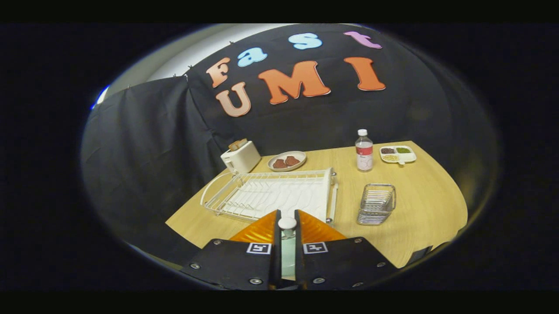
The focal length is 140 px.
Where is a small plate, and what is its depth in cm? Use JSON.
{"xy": [301, 155], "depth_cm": 72.1}
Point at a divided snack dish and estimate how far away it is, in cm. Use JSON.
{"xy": [398, 153], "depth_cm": 47.3}
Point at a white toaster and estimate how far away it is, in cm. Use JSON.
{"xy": [240, 157], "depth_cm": 67.0}
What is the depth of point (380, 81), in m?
0.491
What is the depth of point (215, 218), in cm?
47.4
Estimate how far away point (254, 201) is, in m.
0.503
